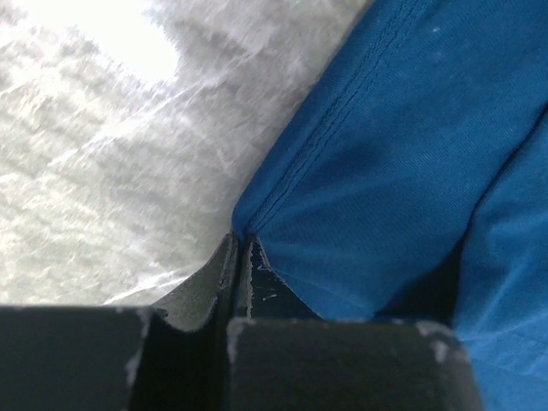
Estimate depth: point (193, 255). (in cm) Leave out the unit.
15.7
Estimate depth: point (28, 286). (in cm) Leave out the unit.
16.1
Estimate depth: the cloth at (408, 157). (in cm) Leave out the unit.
13.4
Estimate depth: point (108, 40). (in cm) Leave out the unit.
10.8
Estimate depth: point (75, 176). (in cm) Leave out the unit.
13.3
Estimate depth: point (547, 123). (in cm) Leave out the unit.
13.0
